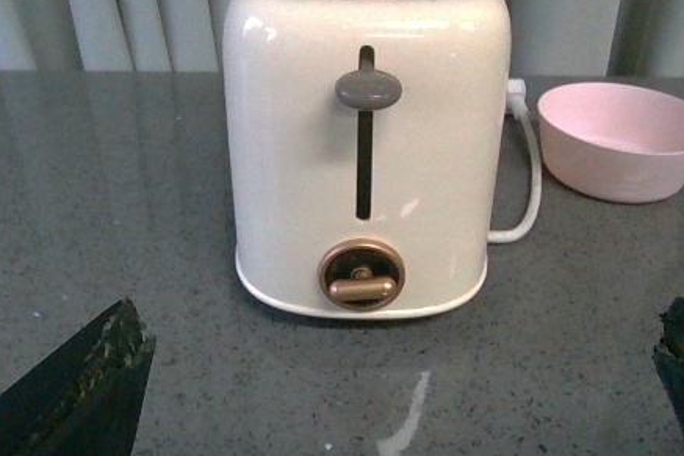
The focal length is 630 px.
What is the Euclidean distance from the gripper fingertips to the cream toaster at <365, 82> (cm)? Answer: 13.7
